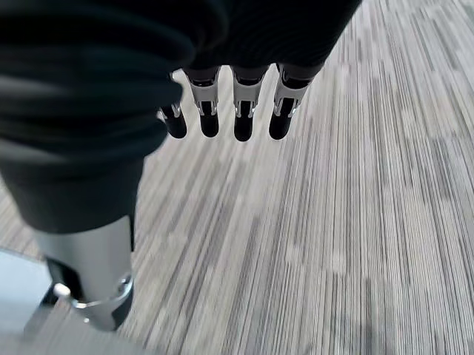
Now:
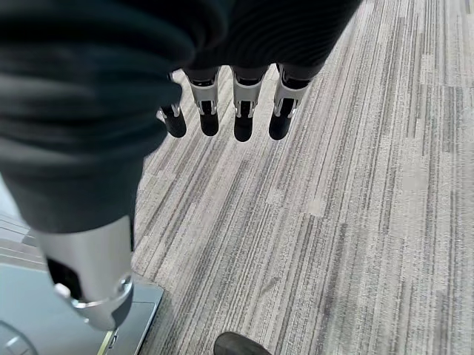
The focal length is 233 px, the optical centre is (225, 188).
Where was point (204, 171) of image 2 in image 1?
[217, 230]
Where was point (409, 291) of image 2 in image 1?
[443, 343]
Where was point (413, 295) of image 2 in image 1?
[447, 346]
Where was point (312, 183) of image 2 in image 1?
[328, 236]
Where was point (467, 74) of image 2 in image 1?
[445, 125]
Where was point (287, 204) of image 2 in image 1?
[308, 261]
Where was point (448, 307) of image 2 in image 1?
out of view
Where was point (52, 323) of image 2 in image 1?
out of view
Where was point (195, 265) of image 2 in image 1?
[223, 337]
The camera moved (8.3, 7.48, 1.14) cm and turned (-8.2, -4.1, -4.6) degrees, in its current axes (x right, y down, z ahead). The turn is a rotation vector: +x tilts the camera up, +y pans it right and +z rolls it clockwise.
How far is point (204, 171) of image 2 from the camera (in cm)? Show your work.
Match in image 1: (217, 230)
Lens distortion: small
With the camera's turn undone = (217, 230) rotated by (8.2, 4.1, 4.6) degrees = (232, 196)
Parallax in x = 232 - 204 = 28 px
Pixels from centre = 232 - 225 = 7 px
Depth = (focal length * move right - pixels from centre * move ahead) / parallax = (233 * 8.3 - 7 * 1.14) / 28 = (1933.9 - 7.98) / 28 = 1925.92 / 28 = 68.8 cm
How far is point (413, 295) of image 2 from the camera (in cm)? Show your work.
Match in image 1: (447, 346)
Lens distortion: too large to triangulate
Estimated depth: about 43.6 cm
